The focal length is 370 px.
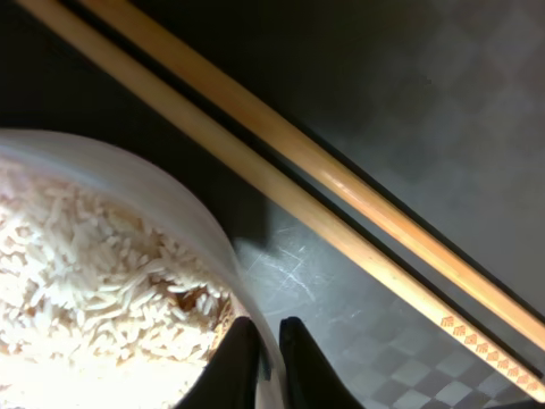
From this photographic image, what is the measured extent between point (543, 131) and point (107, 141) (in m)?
0.12

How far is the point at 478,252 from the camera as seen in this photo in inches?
4.81

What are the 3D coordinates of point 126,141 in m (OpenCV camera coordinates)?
(-0.037, -0.016, 0.093)

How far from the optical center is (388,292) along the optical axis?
0.12m

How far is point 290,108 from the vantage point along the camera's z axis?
94mm

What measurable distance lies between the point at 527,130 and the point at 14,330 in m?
0.16

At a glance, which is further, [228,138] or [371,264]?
[371,264]

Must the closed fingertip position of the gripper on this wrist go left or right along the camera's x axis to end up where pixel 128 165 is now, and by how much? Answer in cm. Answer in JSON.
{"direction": "left", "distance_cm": 3.2}

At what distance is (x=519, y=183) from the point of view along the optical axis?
0.369ft

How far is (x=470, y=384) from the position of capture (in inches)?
5.94

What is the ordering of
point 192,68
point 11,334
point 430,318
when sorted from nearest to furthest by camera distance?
point 192,68 < point 11,334 < point 430,318

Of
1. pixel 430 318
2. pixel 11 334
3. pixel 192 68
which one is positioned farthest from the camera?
pixel 430 318

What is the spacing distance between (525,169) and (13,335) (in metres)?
0.16

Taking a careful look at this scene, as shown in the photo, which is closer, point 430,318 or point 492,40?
point 492,40

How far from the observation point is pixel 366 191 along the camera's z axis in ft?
0.34

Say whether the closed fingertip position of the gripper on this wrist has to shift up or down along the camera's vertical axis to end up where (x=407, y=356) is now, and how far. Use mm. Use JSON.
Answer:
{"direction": "down", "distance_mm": 23}

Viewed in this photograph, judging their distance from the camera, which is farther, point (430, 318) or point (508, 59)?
point (430, 318)

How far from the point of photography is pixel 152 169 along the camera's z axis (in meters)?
0.09

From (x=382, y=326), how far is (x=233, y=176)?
77mm

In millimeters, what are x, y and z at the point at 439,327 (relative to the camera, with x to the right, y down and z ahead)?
(61, 45, 135)

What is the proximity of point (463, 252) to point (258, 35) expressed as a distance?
93mm

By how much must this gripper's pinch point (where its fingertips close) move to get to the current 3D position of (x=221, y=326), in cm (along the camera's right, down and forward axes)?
(-1.2, 0.3, 1.5)

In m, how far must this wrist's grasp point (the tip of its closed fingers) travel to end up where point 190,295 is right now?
0.03

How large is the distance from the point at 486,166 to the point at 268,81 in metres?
0.07

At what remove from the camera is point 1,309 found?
104mm

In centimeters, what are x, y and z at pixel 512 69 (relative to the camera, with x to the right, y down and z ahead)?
(6.3, -3.5, 9.7)

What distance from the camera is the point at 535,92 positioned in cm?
10.1
